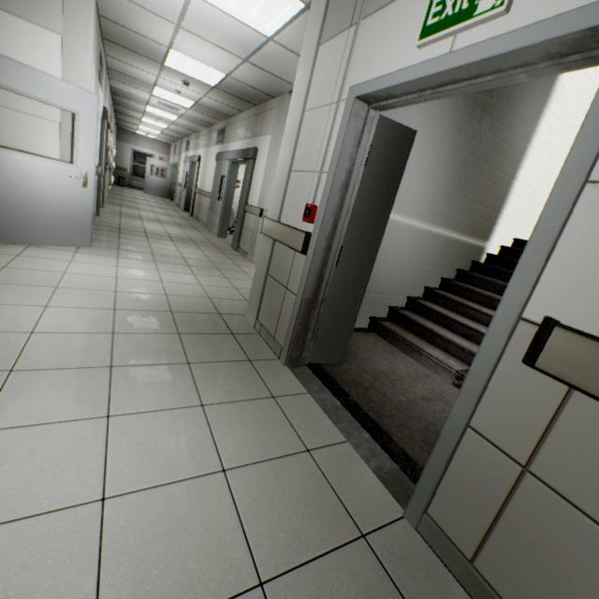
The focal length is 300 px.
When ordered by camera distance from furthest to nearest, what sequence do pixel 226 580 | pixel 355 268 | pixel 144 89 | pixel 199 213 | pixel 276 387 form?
pixel 199 213 > pixel 144 89 > pixel 355 268 > pixel 276 387 > pixel 226 580

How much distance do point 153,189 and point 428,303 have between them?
727 inches

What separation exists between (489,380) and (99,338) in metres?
2.55

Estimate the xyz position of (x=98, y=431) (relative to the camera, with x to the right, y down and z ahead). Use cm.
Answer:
(-102, 67, 152)

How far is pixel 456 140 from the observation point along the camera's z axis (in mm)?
3699

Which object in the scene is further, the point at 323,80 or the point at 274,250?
the point at 274,250

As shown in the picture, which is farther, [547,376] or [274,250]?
[274,250]

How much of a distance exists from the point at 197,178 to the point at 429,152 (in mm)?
10319

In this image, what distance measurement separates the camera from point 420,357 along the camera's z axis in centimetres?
342

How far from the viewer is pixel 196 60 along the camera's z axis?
17.1 feet

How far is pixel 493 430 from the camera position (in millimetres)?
1196

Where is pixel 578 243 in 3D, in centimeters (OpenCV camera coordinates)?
(94, -19, 101)

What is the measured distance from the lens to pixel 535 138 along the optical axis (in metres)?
4.43

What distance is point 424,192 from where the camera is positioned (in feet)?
12.3

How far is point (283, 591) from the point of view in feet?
3.53

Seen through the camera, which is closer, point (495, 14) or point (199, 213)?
point (495, 14)

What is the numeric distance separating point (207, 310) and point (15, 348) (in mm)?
1641

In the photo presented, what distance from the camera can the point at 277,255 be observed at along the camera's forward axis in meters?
2.90

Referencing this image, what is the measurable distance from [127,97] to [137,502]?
11.8 metres

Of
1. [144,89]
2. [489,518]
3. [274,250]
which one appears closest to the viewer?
[489,518]

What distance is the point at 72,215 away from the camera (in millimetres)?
4141

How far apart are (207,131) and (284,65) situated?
7656 mm

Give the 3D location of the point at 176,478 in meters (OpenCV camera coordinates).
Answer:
(-0.57, 0.83, 1.38)
